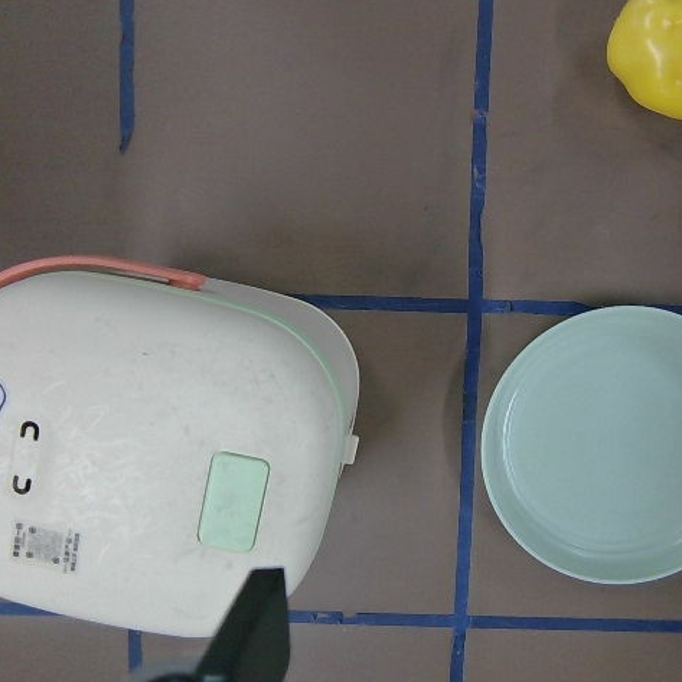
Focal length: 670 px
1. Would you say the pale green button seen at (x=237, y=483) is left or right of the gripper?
To reach the pale green button seen at (x=237, y=483), the hand has to go left.
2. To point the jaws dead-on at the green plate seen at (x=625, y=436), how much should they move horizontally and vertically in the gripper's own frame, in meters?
To line the gripper up with the green plate seen at (x=625, y=436) in its own frame, it should move 0.124m right and 0.045m down.
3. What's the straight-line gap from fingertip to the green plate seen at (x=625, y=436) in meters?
The gap from the gripper tips to the green plate seen at (x=625, y=436) is around 0.350m.
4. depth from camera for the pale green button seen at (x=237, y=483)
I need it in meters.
Relative to the camera, the pale green button seen at (x=237, y=483) sits at a depth of 0.303m.
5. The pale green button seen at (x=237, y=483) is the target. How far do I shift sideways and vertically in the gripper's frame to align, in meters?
To line the gripper up with the pale green button seen at (x=237, y=483) in its own frame, it should move 0.104m left and 0.022m down.
